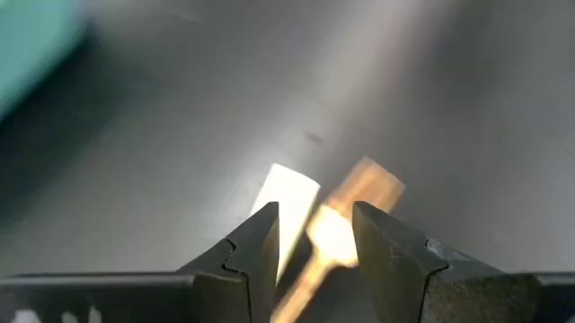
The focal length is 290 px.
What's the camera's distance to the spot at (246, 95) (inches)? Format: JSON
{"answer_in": 6.5}
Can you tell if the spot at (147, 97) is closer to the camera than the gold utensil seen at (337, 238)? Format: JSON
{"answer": false}
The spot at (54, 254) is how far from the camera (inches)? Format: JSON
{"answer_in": 5.6}
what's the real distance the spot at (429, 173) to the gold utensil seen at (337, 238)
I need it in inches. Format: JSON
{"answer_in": 2.4}
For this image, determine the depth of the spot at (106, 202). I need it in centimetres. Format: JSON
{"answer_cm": 14.9}
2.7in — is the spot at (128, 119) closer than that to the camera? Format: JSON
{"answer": false}
